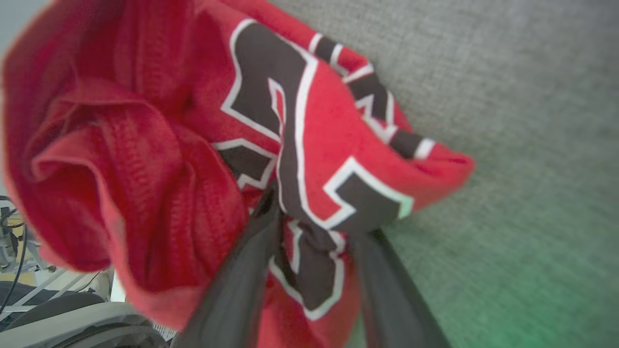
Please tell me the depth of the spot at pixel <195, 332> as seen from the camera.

0.053 m.

